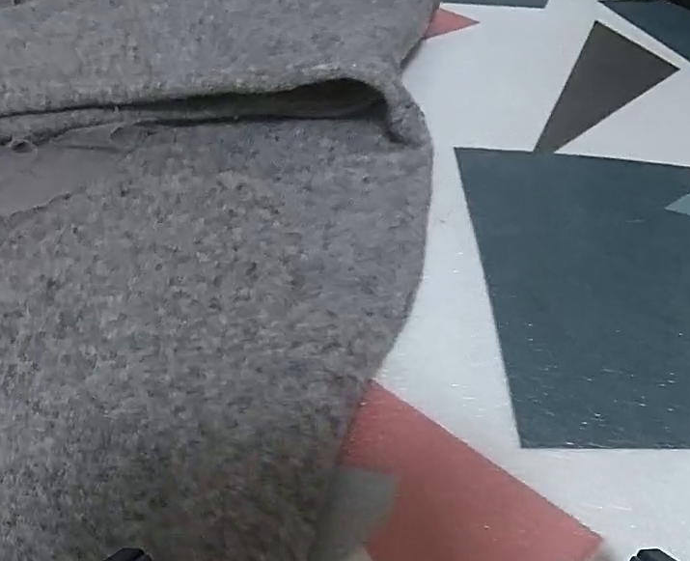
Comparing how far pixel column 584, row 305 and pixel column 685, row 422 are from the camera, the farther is pixel column 584, row 305.
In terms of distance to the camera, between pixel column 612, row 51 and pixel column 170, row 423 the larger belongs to pixel column 612, row 51.
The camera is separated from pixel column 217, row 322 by 20.8 cm.
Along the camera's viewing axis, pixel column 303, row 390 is 18.7 cm out.
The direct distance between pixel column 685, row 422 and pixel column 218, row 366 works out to 13.4 cm.
